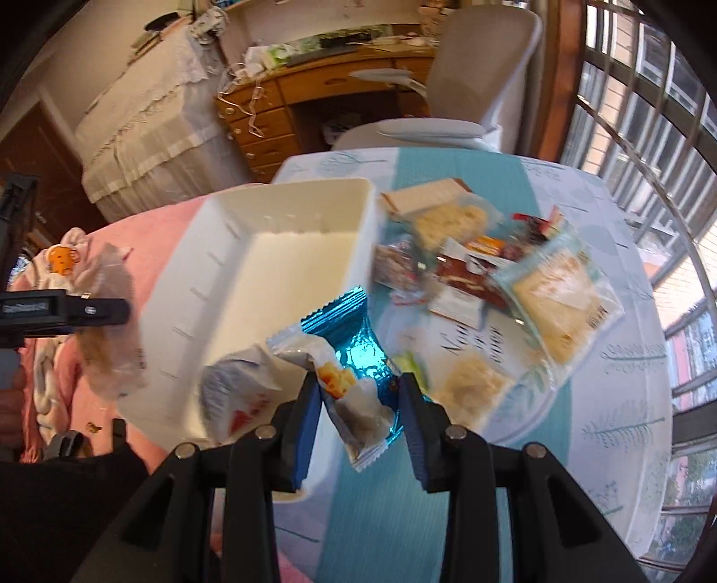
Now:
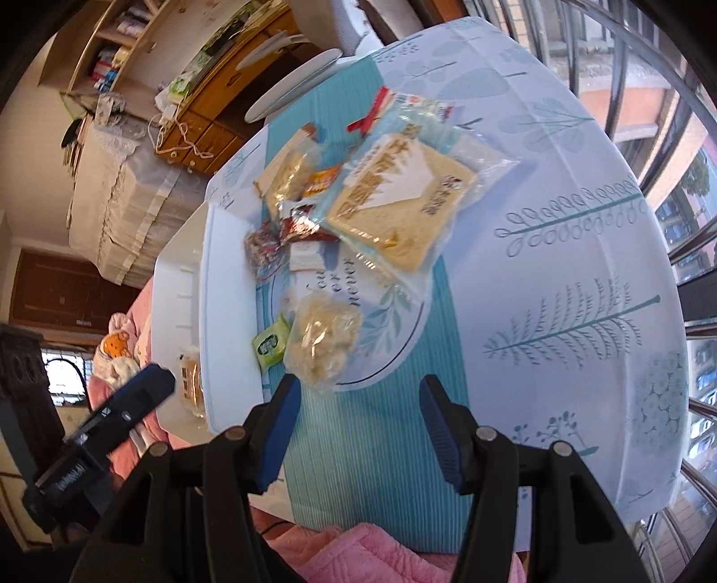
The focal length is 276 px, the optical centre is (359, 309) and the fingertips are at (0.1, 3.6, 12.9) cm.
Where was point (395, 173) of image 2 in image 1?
[572, 283]
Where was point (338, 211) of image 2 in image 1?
[529, 288]
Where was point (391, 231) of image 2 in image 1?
[570, 327]
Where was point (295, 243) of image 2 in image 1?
[454, 288]
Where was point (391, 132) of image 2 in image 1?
[570, 249]
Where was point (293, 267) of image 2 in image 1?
[434, 308]
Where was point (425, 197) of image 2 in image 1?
[588, 313]
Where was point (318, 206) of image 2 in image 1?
[502, 270]
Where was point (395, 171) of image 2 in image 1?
[571, 282]
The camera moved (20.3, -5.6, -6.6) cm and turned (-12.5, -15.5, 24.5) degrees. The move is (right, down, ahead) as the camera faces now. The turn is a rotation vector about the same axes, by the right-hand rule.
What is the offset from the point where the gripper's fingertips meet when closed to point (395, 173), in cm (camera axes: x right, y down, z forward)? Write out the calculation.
Match in image 1: (572, 283)
Lens distortion: too large to triangulate
Depth by eye ≈ 20.7 cm
Right of the camera ≈ 3.0 cm
Down from the camera ≈ -11.2 cm
From the fingertips = (right, down, depth) - fingertips = (3.0, -11.2, 20.7) - (0.1, 3.6, 12.9) = (2.9, -14.8, 7.8) cm
If I closed now, would that point be between the fingertips? no
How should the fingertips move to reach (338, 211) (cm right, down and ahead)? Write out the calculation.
Match in image 1: (529, 288)
Lens distortion: too large to triangulate
Depth by eye ≈ 22.6 cm
Right of the camera ≈ -1.9 cm
Down from the camera ≈ -8.4 cm
From the fingertips = (right, down, depth) - fingertips = (-1.9, -8.4, 22.6) - (0.1, 3.6, 12.9) = (-2.0, -12.0, 9.7) cm
If I closed now, would that point be between the fingertips? no
